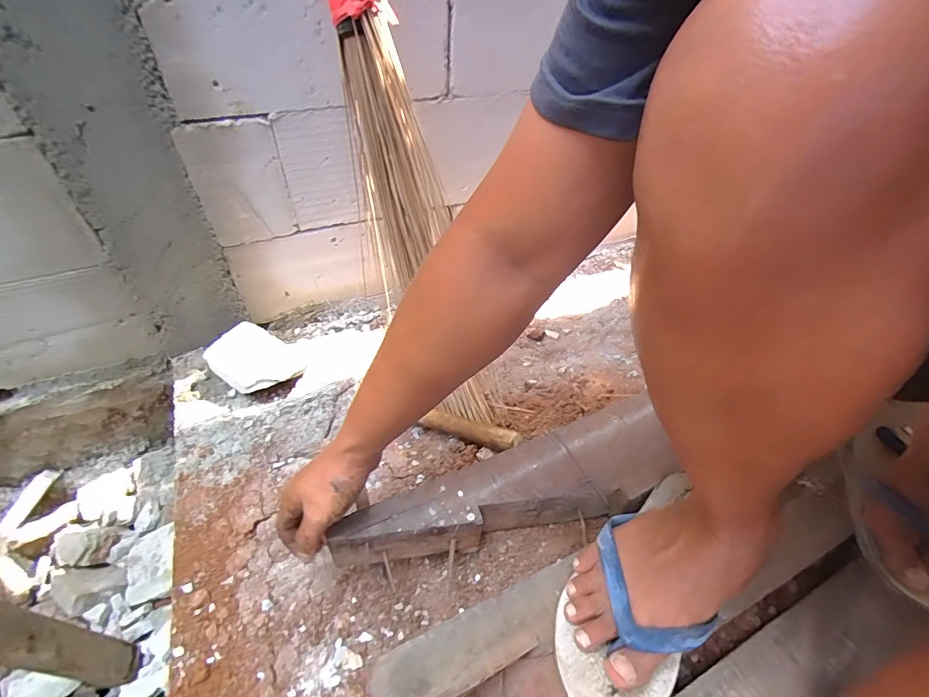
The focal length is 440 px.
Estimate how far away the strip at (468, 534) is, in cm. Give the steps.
Endpoints: (327, 540), (606, 506)
Actual size: about 30.6 cm
Size in pixels = sqrt((606 - 327)^2 + (540 - 506)^2) = 281 px
Depth = focal length * actual size / size in pixels = 440 * 30.6 / 281 = 47.9 cm
